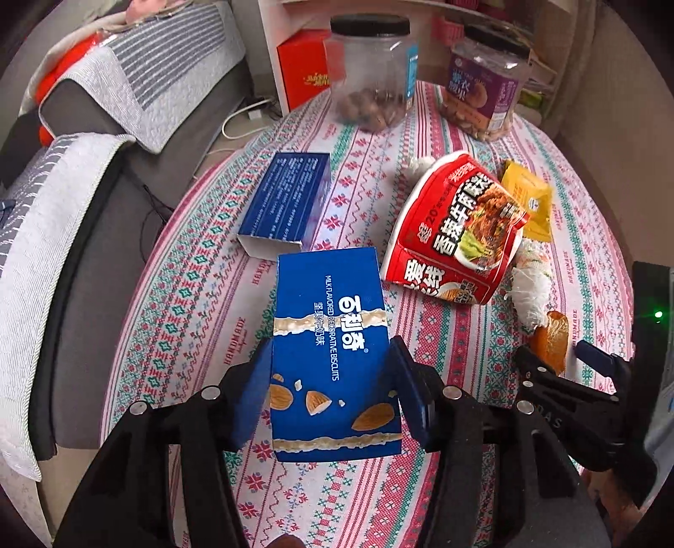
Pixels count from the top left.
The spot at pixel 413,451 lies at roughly 15 centimeters from the camera.
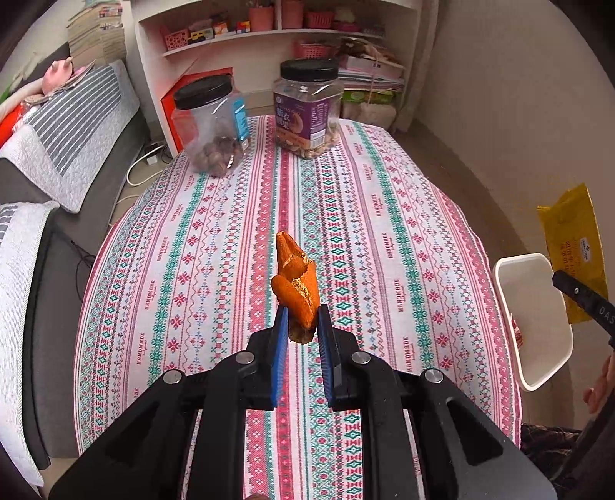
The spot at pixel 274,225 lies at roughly 32 centimeters from the camera.
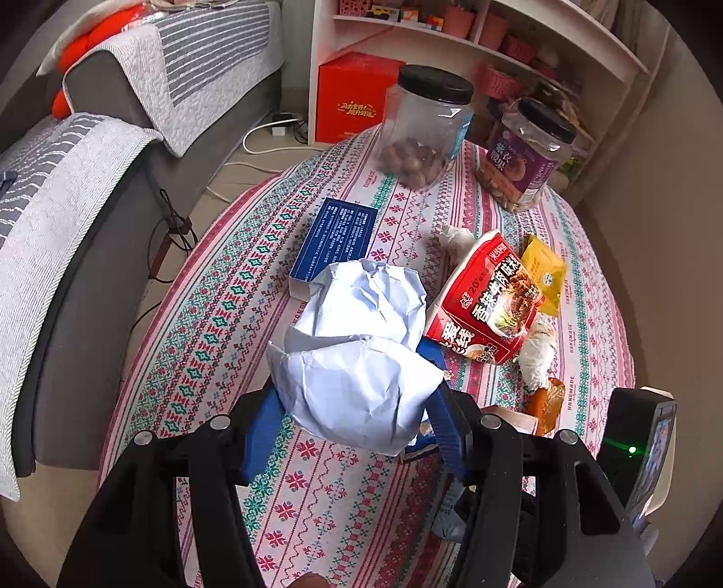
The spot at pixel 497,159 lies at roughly 34 centimeters from the camera.
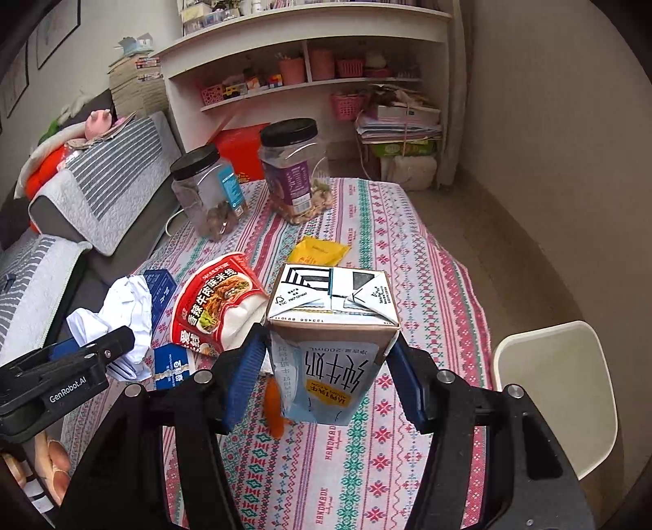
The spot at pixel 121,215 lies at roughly 63 centimeters from the camera.
